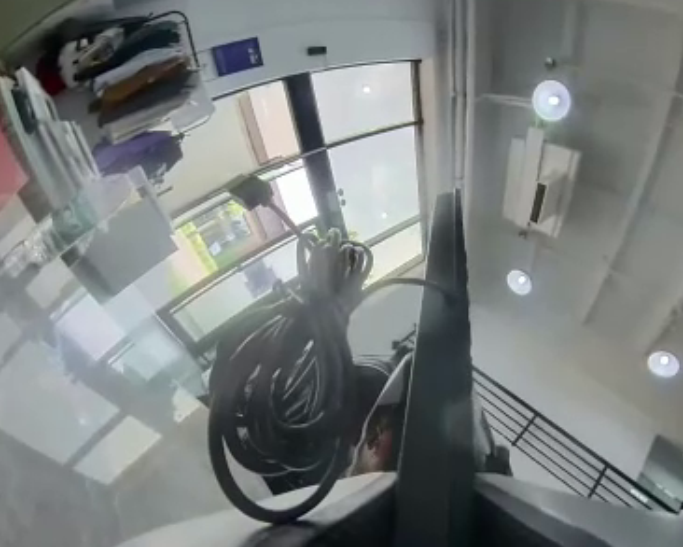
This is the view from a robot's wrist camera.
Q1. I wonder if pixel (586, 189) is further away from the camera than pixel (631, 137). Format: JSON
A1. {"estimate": true}

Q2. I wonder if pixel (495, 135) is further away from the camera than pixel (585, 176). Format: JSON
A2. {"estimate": true}

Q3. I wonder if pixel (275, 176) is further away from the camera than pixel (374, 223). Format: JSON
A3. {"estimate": false}

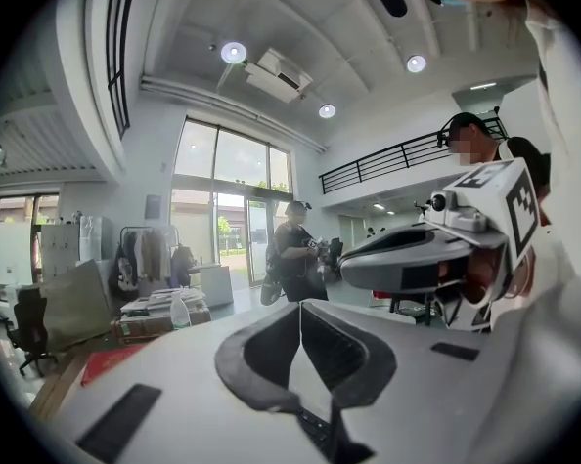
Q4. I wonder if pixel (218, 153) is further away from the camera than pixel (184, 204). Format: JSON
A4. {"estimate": true}

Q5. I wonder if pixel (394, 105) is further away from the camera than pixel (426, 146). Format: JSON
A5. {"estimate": true}

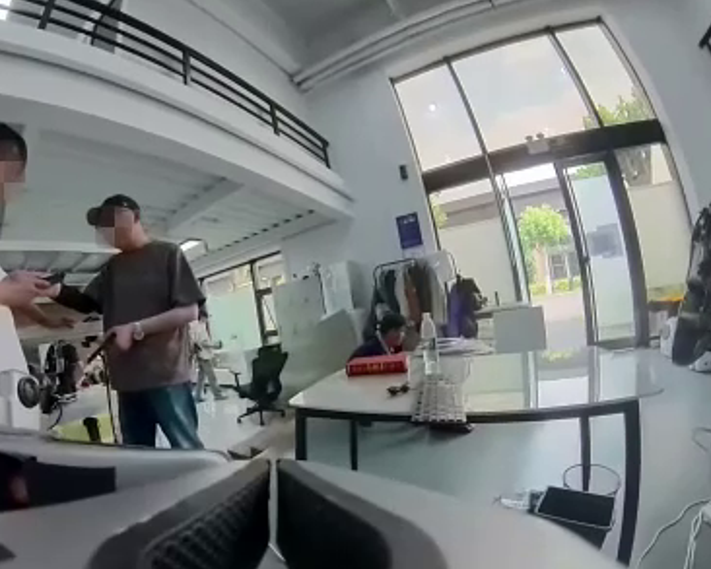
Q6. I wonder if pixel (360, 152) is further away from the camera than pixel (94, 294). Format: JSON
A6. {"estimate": true}

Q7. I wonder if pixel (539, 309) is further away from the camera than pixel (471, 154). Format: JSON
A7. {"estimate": false}

